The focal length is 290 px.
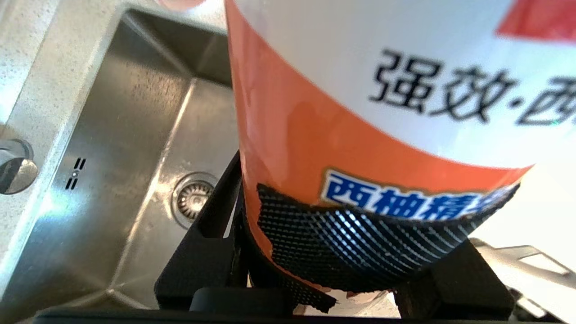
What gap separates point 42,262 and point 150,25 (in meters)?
0.39

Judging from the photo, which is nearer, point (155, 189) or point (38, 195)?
point (38, 195)

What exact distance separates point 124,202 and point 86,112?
0.20 m

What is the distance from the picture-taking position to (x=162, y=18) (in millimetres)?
418

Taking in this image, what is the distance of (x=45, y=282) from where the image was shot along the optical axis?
17.61 inches

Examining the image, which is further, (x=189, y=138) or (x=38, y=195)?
(x=189, y=138)

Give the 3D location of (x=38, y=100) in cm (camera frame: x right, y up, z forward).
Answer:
(-36.6, 9.6, 42.2)

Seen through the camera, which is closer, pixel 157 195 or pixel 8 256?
pixel 8 256

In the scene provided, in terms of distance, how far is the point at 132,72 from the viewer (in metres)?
0.47

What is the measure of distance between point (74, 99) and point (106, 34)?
0.10m

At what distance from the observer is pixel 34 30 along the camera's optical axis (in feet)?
1.36

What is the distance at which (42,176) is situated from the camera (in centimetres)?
40.7

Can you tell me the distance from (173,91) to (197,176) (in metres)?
0.18

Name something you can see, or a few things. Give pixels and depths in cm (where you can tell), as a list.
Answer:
- drain strainer (193, 200): 58.9 cm
- bottle (360, 90)

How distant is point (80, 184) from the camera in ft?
1.48

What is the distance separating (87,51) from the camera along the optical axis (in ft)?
1.39

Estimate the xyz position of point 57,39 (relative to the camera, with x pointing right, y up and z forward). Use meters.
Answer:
(-0.348, 0.190, 0.433)

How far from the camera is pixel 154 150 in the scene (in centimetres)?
58.3
